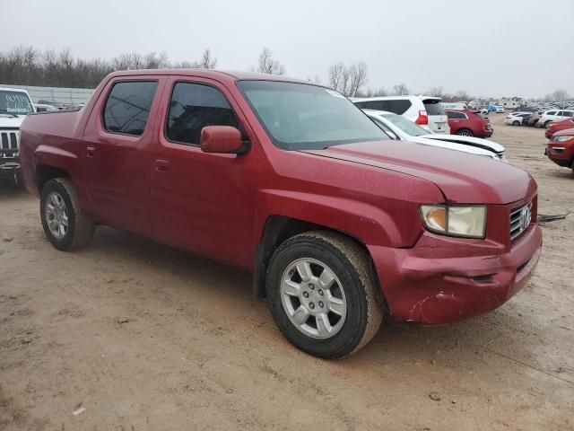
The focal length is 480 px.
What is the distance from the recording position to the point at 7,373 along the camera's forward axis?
283 cm

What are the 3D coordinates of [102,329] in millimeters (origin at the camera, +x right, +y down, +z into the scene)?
(-1308, 812, 3396)

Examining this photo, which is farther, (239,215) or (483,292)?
(239,215)

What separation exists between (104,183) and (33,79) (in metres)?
57.3

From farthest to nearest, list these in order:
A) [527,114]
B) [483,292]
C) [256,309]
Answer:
[527,114]
[256,309]
[483,292]

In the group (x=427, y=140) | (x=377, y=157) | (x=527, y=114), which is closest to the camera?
(x=377, y=157)

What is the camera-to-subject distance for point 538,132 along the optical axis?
1416 inches

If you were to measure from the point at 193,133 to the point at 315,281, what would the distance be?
5.03ft

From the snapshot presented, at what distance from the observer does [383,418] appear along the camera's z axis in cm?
253

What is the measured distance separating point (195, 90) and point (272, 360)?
2136mm

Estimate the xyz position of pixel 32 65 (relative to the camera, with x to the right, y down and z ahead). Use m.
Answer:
(-30.06, -17.66, 56.56)

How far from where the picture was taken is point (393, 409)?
2607mm

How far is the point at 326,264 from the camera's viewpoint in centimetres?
291

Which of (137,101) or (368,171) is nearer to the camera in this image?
(368,171)

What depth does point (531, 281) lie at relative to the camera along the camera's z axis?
4.56 m

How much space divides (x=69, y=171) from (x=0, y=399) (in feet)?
8.60

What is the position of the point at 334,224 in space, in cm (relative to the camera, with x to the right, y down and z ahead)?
(29, 5, 285)

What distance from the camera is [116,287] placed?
13.7ft

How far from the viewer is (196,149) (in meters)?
3.58

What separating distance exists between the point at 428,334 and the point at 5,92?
30.2 ft

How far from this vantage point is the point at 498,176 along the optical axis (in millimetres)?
2963

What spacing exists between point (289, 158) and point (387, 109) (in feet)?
32.5

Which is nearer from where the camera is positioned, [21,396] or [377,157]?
[21,396]
